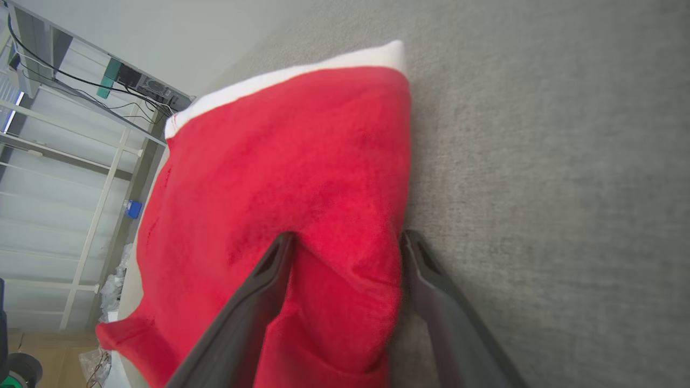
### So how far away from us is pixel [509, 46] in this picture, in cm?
Pixel [509, 46] sits about 9 cm away.

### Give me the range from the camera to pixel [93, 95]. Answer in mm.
Depth: 1310 mm.

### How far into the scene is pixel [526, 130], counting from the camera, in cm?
Around 8 cm.

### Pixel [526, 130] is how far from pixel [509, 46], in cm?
Just about 4 cm.

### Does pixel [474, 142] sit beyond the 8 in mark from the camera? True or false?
False

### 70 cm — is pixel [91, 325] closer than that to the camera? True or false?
False

